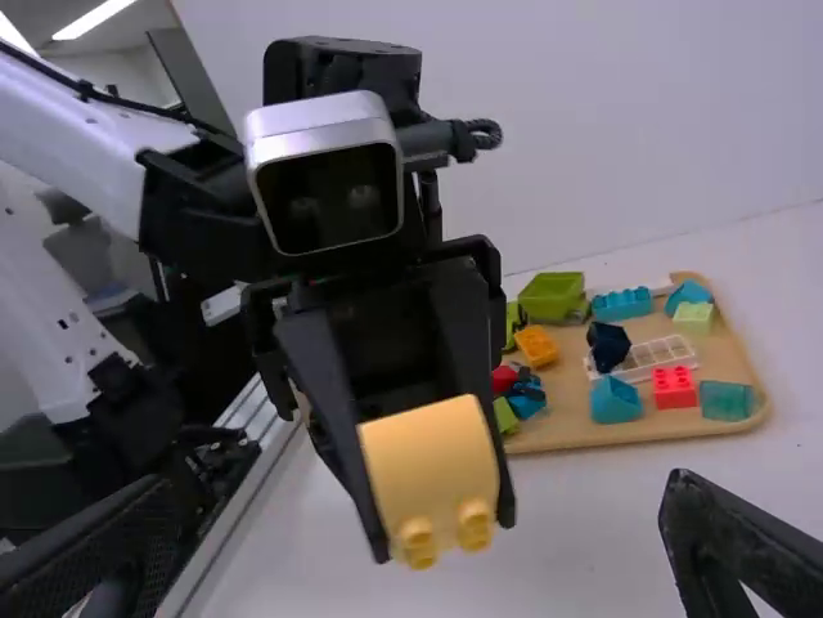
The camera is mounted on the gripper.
1. What's the distance from my viewpoint to the yellow block located at (430, 453)? Report lengths in centimetres.
Relative to the camera, the yellow block located at (430, 453) sits at a depth of 12.8 centimetres.
2. I'd like to know the width of the yellow block located at (430, 453). Report lengths in centimetres.
The width of the yellow block located at (430, 453) is 3.2 centimetres.
